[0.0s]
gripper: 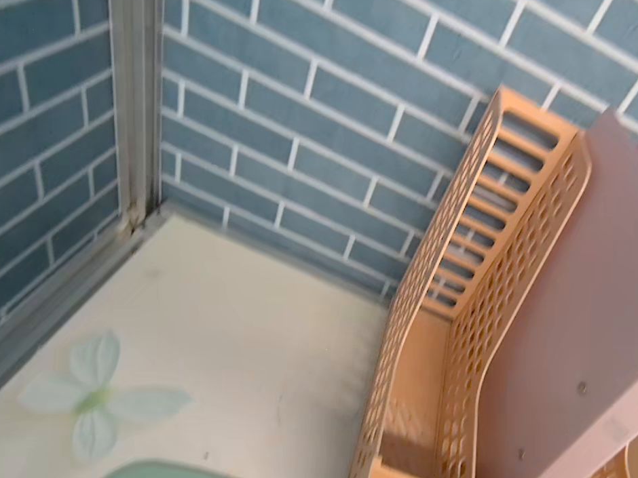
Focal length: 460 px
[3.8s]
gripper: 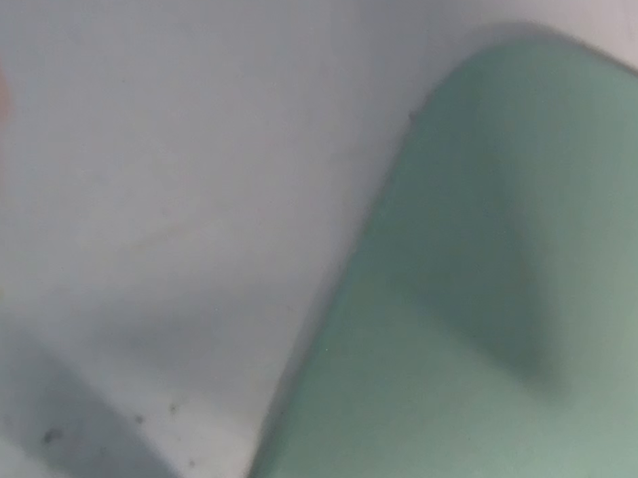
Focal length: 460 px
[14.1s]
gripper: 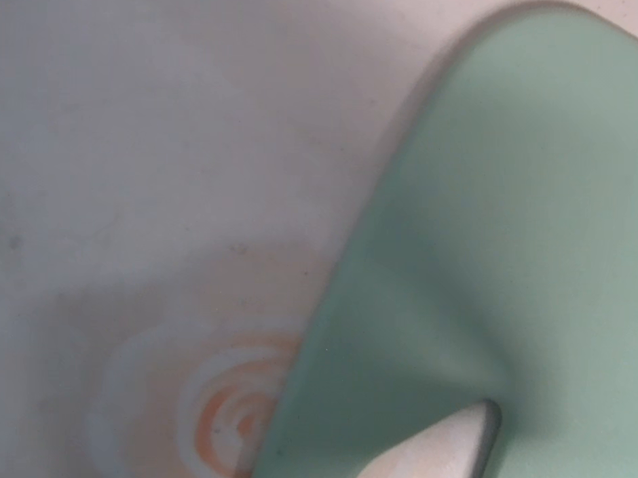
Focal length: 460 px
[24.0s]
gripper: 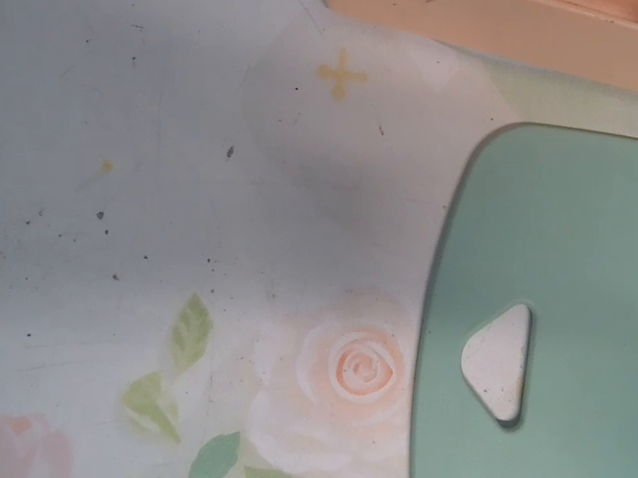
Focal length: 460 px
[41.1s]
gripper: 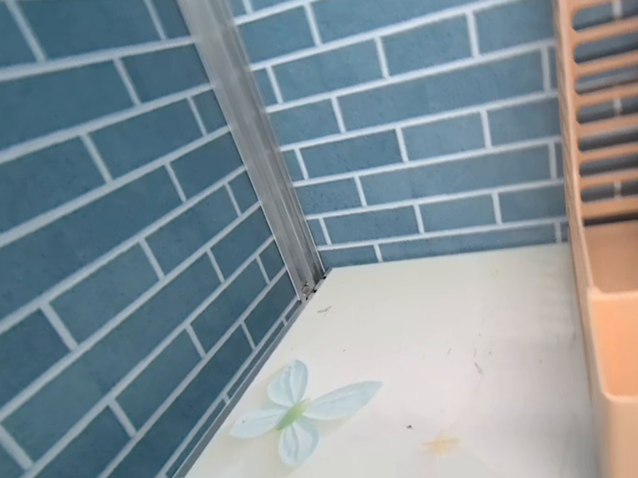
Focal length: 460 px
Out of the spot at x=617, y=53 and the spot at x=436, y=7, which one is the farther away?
spot at x=436, y=7
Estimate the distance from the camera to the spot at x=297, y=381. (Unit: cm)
39.2
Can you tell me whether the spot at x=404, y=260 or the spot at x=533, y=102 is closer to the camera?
spot at x=533, y=102
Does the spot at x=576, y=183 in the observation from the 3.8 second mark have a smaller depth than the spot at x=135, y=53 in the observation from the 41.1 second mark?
Yes.
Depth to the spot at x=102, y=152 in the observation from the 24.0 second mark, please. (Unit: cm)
23.3
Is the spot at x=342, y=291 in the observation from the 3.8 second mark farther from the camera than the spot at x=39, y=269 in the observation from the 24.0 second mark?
No.
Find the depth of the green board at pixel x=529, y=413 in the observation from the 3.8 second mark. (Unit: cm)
10.4
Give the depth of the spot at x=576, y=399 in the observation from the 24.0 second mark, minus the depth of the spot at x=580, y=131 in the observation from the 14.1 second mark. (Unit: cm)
10.6
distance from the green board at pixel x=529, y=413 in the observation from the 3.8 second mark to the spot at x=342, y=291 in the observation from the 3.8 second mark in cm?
5.6
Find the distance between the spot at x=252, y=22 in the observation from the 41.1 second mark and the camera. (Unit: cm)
51.3
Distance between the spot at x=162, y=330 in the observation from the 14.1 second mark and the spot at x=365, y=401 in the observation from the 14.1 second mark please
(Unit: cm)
4.3
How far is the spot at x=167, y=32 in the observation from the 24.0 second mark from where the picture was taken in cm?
23.7
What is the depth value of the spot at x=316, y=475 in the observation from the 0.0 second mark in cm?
41.1
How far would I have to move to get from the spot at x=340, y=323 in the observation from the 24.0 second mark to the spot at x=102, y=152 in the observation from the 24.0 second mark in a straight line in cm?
12.7
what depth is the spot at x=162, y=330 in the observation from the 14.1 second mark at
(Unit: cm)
9.5
